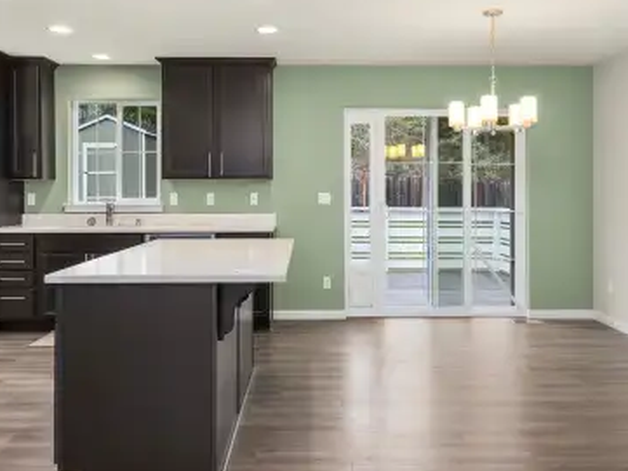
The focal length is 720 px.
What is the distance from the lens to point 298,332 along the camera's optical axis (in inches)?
245

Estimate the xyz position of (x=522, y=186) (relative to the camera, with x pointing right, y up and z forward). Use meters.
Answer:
(2.02, 0.47, 6.94)

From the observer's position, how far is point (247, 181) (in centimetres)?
682

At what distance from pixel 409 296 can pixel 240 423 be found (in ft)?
12.0

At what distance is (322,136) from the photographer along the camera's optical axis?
269 inches

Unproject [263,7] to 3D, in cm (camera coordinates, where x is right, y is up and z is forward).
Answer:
(-34, 152, 473)

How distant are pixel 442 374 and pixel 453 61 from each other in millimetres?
3186

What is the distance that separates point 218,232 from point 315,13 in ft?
7.44

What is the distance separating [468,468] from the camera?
3.11 m

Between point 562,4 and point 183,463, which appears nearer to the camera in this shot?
point 183,463

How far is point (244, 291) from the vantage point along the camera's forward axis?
2.97 metres

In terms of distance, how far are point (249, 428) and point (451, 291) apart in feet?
12.6

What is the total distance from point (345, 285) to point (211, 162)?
1.72 m

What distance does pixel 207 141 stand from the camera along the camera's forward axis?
6.51 metres

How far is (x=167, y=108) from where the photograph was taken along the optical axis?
650 centimetres

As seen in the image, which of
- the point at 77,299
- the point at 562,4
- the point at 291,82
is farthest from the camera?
the point at 291,82

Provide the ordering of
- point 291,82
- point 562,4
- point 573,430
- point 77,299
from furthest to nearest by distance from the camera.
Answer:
point 291,82 → point 562,4 → point 573,430 → point 77,299

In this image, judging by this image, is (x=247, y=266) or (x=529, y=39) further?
(x=529, y=39)

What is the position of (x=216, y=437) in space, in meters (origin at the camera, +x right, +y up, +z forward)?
(-0.37, -0.77, 2.79)

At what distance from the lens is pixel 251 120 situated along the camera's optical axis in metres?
6.50

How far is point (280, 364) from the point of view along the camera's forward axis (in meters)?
5.02

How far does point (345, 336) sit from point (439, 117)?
2.34 meters
